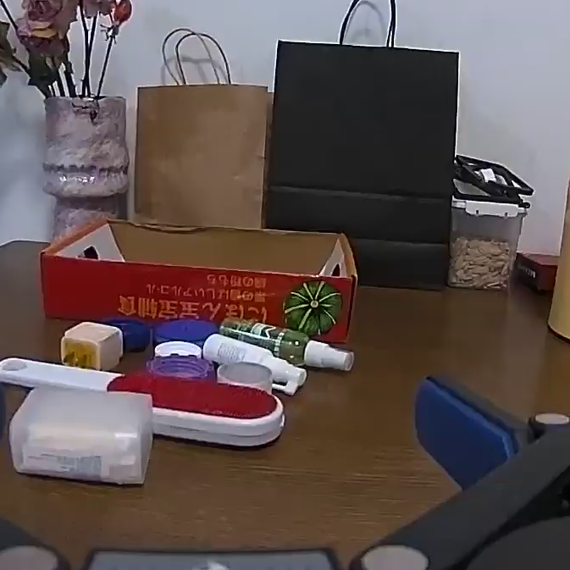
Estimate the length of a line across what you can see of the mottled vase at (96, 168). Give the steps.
Real size ~ 12.9 cm
Edges: (43, 168), (129, 168)
Size in pixels = 129 - 43 = 86 px
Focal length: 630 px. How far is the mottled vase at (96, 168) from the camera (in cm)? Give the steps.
Distance = focal length * real size / size in pixels = 630 * 12.9 / 86 = 94.5 cm
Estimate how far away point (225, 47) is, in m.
0.956
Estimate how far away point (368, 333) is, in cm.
66.0
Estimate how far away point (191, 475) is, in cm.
38.7
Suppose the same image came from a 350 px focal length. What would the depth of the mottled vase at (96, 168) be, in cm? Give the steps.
Distance = focal length * real size / size in pixels = 350 * 12.9 / 86 = 52.5 cm
